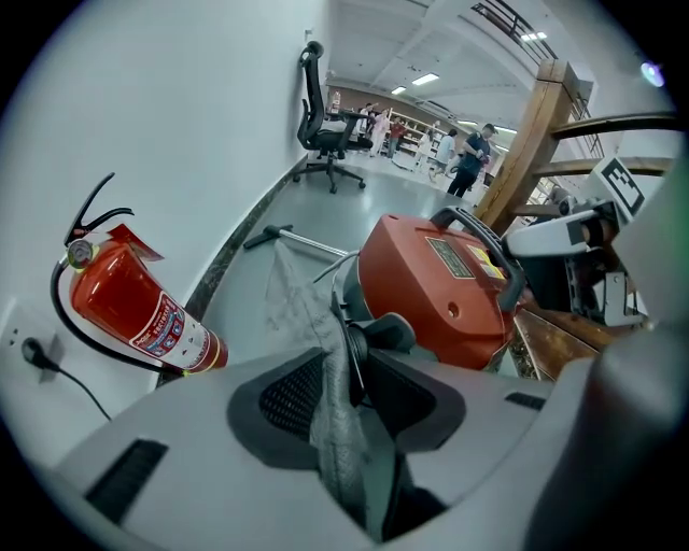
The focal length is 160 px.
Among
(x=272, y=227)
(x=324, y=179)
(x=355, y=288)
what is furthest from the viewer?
(x=324, y=179)

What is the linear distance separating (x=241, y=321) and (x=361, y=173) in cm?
210.7

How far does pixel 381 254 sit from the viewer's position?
154 mm

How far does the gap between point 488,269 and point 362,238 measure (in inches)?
31.07

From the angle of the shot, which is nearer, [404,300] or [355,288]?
[404,300]

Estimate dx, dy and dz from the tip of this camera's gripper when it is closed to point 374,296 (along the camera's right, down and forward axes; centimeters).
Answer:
(2.1, -2.9, 4.7)

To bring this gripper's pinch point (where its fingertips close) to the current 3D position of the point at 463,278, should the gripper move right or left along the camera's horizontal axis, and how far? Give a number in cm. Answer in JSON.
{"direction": "right", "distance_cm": 10.5}

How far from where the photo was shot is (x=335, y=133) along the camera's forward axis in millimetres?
990

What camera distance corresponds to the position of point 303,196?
45.79 inches

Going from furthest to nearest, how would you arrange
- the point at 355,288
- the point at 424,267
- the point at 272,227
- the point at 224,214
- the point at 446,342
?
the point at 272,227 > the point at 224,214 > the point at 355,288 > the point at 424,267 > the point at 446,342

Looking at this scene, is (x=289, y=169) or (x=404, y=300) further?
(x=289, y=169)

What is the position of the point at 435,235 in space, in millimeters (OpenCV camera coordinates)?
(110, -45, 179)

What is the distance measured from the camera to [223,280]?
0.545m

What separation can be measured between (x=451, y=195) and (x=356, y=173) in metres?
1.897

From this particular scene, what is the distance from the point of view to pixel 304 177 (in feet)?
4.822

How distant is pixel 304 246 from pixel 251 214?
33.2cm

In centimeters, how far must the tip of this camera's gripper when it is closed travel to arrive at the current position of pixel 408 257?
8.1

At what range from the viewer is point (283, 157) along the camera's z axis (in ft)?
3.444

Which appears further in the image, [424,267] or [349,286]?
[349,286]

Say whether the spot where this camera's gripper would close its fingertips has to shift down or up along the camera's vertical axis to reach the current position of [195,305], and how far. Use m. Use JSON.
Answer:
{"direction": "down", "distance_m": 0.051}

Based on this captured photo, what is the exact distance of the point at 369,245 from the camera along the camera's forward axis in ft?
0.594

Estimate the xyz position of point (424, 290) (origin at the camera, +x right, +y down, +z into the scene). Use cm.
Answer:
(5.7, 1.3, 10.8)

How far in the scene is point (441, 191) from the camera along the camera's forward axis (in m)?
2.481

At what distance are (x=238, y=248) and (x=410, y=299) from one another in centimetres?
76.8

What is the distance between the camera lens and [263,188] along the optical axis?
0.837 metres

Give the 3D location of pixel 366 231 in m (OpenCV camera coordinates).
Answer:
(0.137, -0.249, 0.985)

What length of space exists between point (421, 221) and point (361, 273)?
10.2cm
